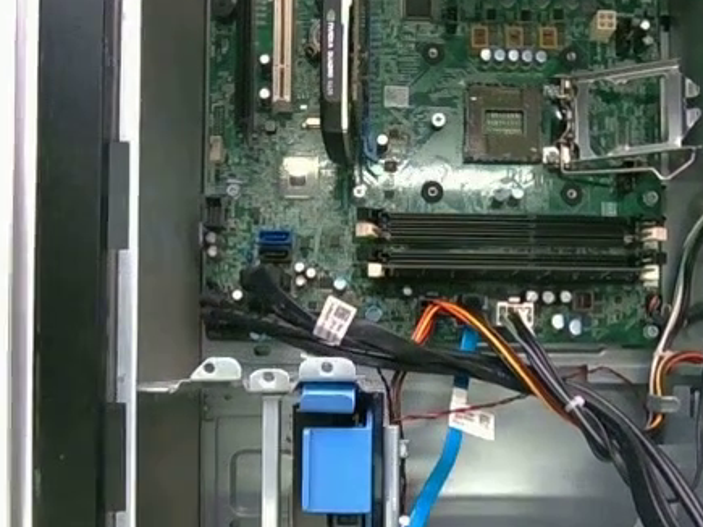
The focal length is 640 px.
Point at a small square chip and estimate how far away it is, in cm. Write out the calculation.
Position in the image: (503, 115)
Edges: (466, 123), (542, 123)
Span in pixels = 542 - 466 = 76 px
True span ~ 4.1 cm
Depth = focal length * true span / span in pixels = 640 * 4.1 / 76 = 34.5 cm
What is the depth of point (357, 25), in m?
0.275
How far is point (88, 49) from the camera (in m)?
0.180
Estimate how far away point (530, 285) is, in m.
0.336
